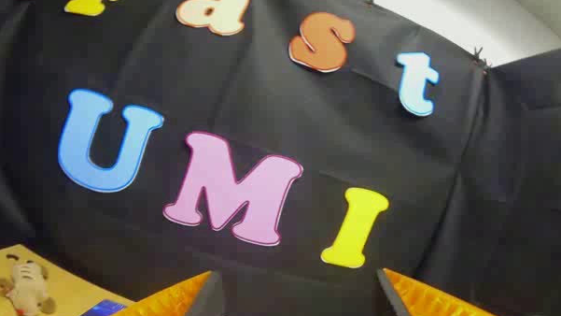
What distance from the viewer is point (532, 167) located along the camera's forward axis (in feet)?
2.552

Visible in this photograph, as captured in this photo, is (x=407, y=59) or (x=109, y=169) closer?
(x=109, y=169)

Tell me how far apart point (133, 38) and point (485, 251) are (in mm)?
1443

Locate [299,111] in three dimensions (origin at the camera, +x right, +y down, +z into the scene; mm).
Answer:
(56, -162, 927)

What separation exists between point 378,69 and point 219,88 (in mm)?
545

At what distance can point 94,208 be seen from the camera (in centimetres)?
81.7

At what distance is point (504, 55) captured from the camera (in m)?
1.162

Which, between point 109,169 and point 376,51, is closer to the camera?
point 109,169

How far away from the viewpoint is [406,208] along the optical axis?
98.9cm

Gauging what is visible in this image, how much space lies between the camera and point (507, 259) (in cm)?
73.8

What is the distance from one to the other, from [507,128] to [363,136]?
0.595 meters

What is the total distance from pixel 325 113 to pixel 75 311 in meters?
1.008

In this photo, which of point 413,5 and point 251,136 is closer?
point 251,136

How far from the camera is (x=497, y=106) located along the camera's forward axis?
990 millimetres

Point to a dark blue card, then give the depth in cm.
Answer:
(101, 311), 58.2 cm

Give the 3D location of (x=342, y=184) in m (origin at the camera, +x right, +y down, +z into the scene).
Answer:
(0.192, 0.097, 0.945)

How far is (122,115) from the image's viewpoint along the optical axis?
0.845 meters

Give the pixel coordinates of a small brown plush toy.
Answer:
(24,287)

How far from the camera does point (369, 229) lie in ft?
3.151
